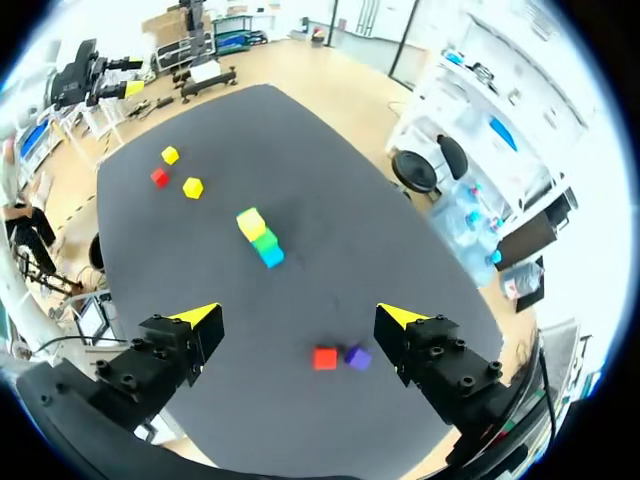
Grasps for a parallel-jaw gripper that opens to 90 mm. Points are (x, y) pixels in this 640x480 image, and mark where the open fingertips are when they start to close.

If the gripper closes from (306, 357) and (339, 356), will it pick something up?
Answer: Yes

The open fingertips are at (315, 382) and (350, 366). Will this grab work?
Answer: No

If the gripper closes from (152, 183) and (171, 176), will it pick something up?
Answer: Yes

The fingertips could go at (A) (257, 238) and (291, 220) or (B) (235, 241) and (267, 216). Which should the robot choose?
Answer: B

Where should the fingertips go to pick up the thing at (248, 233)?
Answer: [[256, 254], [261, 213]]

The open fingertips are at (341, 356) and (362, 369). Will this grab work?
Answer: Yes

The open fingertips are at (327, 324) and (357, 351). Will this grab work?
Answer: No

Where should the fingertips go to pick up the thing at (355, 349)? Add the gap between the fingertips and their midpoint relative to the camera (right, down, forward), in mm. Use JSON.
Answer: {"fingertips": [[349, 371], [363, 342]], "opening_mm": 55, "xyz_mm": [85, 208, 302]}

